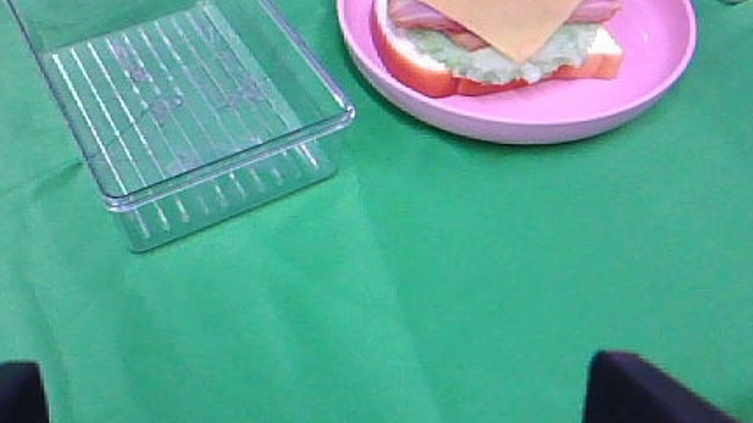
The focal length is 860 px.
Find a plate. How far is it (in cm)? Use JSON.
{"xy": [653, 27], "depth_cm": 53.3}
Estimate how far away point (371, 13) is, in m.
0.541
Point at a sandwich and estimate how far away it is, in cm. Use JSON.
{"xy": [497, 18], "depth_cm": 49.8}
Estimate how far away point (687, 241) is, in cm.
44.4
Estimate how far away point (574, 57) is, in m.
0.501
